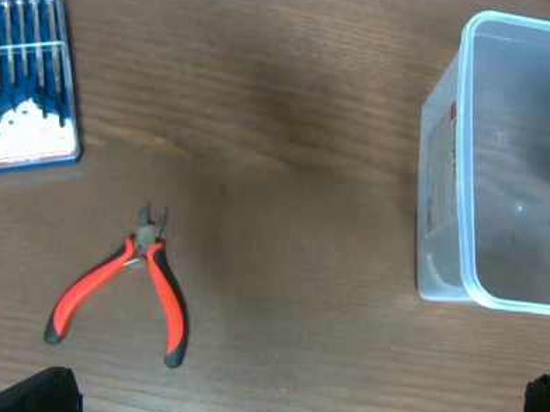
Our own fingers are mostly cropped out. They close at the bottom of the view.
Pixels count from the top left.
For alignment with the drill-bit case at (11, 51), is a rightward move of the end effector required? No.
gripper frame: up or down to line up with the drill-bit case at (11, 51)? Up.
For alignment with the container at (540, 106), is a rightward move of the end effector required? Yes.
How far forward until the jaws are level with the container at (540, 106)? 307 millimeters.
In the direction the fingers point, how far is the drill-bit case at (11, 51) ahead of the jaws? 274 millimeters.
